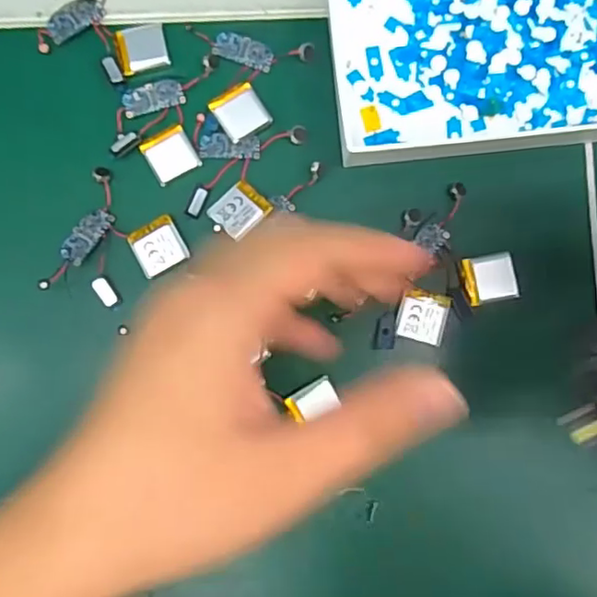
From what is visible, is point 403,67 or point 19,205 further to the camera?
point 19,205

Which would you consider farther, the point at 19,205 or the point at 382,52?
the point at 19,205

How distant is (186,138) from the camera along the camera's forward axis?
10.86 inches

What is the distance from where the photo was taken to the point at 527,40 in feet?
0.907

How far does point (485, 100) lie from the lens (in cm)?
27.7

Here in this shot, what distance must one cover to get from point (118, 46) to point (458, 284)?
19.2cm

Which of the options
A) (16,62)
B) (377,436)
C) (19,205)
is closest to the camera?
(377,436)

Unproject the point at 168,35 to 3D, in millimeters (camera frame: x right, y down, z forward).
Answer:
(-61, -124, 280)

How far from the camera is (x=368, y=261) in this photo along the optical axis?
0.189 meters

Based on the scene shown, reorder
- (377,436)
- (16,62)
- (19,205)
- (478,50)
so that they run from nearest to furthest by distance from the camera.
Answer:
(377,436) < (478,50) < (16,62) < (19,205)

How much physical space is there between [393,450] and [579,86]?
20.9cm

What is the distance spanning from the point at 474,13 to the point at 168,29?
14.3cm

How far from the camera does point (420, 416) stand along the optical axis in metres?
0.159

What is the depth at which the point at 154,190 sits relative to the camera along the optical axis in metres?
0.275

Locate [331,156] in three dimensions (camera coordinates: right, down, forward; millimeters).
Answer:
(15, -66, 275)

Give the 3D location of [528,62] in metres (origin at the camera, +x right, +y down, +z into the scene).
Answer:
(0.107, -0.110, 0.277)

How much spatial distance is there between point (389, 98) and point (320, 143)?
3.9 centimetres

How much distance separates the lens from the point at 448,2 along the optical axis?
0.913 ft

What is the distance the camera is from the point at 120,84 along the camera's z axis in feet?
0.904

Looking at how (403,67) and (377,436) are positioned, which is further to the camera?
(403,67)

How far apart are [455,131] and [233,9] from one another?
0.120 metres

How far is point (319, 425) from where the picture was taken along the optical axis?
16.0cm
